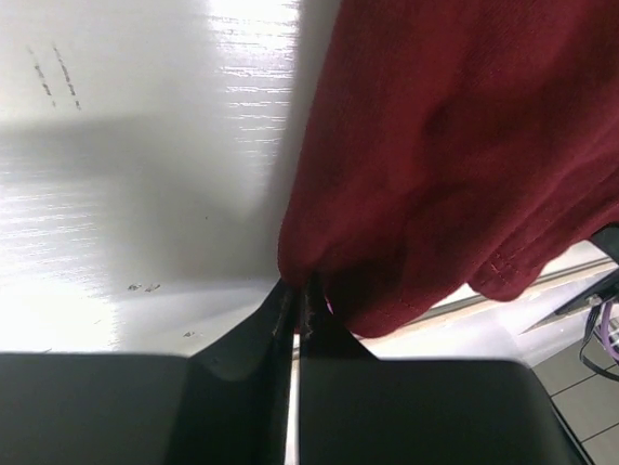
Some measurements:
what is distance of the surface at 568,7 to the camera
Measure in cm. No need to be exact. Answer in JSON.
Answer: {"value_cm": 9}
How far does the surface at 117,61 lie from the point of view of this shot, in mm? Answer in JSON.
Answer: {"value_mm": 68}
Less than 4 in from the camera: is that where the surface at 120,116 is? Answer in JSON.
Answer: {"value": true}
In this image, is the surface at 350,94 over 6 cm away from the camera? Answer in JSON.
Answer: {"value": true}
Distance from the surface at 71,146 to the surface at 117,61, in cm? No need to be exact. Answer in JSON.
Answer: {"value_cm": 2}
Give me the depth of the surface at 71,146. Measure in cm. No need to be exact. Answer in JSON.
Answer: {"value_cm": 8}
